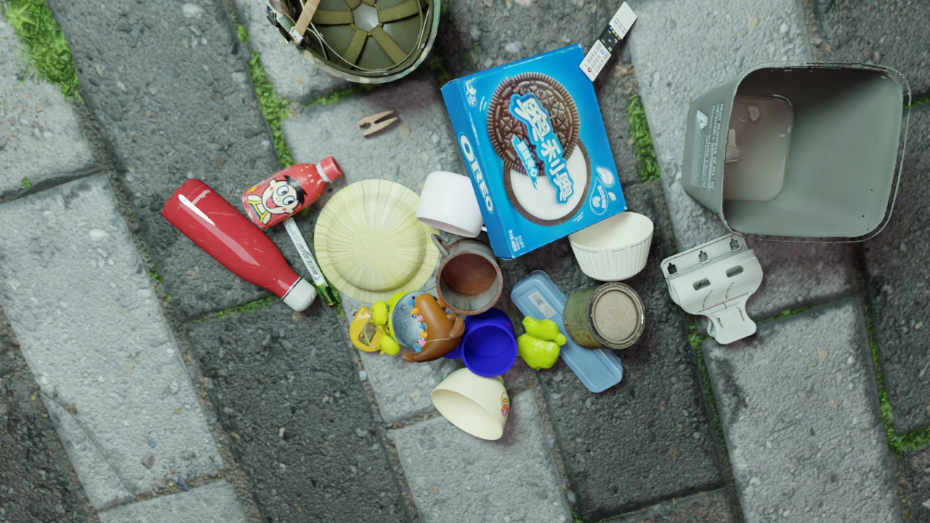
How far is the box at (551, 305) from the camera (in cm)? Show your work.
Edge pixels: (522, 279), (614, 385)
Real size across the view ≈ 21.0 cm
Apparent size = √((614 - 522)² + (385 - 279)²) = 140 px
Focal length ≈ 670 px
Distance from the camera = focal length × real size / apparent size = 670 × 21.0 / 140 = 100.5 cm
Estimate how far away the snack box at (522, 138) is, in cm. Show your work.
Edge pixels: (509, 63), (563, 237)
Real size across the view ≈ 24.1 cm
Apparent size = √((563 - 509)² + (237 - 63)²) = 182 px
Distance from the camera = focal length × real size / apparent size = 670 × 24.1 / 182 = 88.7 cm
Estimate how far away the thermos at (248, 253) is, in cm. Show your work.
Edge pixels: (173, 191), (311, 304)
Real size across the view ≈ 25.3 cm
Apparent size = √((311 - 173)² + (304 - 191)²) = 178 px
Distance from the camera = focal length × real size / apparent size = 670 × 25.3 / 178 = 95.2 cm
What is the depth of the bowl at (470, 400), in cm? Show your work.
Edge pixels: (433, 403), (510, 403)
Real size across the view ≈ 11.3 cm
Apparent size = 510 - 433 = 77 px
Distance from the camera = focal length × real size / apparent size = 670 × 11.3 / 77 = 98.3 cm
